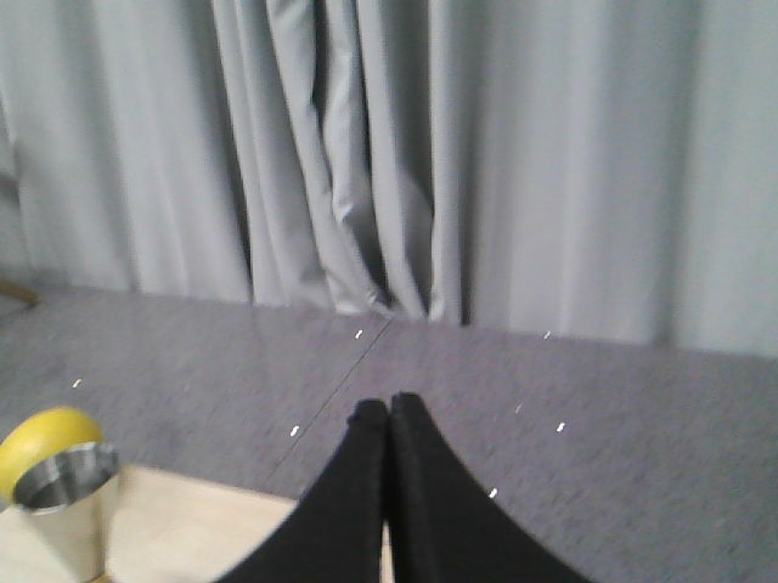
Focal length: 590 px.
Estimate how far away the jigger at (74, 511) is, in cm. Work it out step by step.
Actual size: about 4.4 cm
Opposite edges: (17, 507), (112, 514)
Apparent size = sqrt((112 - 17)^2 + (514 - 507)^2) = 95 px
Depth = focal length * actual size / apparent size = 590 * 4.4 / 95 = 27.3 cm
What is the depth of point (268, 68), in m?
0.656
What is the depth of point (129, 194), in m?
0.802
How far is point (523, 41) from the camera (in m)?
0.597
